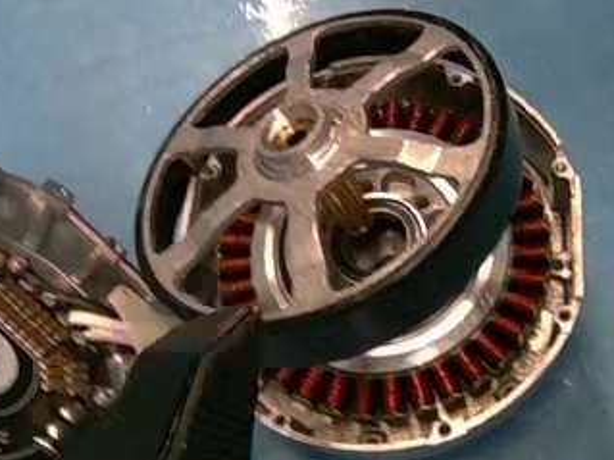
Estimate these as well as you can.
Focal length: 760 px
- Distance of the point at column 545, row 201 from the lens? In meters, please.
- 0.156 m
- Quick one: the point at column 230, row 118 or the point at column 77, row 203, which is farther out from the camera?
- the point at column 77, row 203
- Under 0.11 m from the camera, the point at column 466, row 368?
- no
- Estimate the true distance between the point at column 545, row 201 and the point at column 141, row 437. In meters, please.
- 0.108 m
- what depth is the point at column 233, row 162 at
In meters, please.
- 0.150 m
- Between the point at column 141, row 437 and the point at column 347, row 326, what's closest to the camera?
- the point at column 141, row 437
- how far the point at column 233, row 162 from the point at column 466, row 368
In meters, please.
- 0.061 m
